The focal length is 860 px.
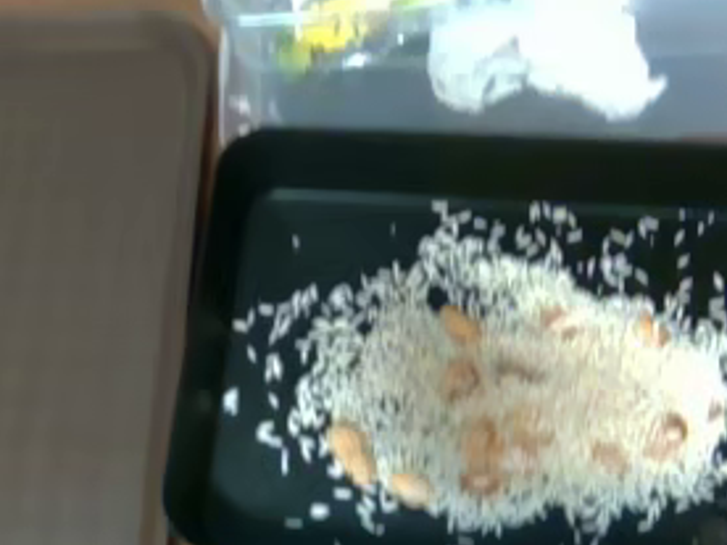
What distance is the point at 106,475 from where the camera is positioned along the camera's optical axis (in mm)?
345

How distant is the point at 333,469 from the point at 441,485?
4.3 cm

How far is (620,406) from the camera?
358mm

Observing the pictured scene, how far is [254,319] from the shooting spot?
0.378 m

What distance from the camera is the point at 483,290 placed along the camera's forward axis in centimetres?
38.5

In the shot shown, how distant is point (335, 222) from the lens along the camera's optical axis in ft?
1.316

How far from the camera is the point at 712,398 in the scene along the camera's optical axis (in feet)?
1.195

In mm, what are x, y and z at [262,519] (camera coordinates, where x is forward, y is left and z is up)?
(340, 41, -99)

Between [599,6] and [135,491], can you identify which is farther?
[599,6]

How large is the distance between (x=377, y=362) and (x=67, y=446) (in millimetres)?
137

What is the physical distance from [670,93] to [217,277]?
227 mm

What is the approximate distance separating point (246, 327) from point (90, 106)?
0.500 feet

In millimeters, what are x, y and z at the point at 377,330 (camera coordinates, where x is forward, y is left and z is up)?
(376, -5, -25)

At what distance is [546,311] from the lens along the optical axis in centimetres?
38.0

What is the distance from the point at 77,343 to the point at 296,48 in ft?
0.550

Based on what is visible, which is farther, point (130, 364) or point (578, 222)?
point (578, 222)

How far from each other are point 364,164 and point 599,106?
0.114 meters

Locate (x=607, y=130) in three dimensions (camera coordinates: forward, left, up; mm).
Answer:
(413, -111, 66)

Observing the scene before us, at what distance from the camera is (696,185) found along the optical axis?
39.7 centimetres

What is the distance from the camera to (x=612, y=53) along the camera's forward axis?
0.411 metres

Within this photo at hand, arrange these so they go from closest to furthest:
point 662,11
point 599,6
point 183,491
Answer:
point 183,491
point 662,11
point 599,6

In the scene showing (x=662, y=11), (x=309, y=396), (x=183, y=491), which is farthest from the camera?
(x=662, y=11)

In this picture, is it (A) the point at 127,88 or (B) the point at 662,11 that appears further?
(A) the point at 127,88
